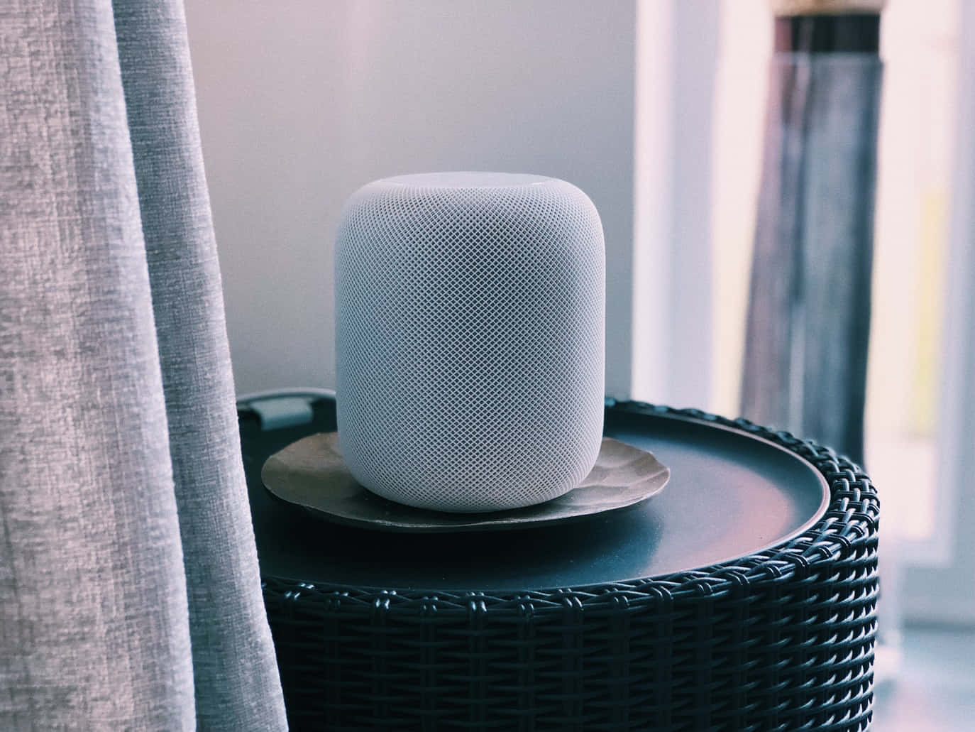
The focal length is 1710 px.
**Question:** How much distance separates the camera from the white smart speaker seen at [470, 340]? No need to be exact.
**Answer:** 86 centimeters

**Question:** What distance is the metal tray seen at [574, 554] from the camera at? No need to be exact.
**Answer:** 88 centimeters

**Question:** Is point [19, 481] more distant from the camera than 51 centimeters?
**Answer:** yes

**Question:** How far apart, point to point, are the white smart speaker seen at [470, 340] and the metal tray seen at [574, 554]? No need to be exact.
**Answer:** 12 centimeters

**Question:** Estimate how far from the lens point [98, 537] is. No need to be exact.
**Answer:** 66 centimeters

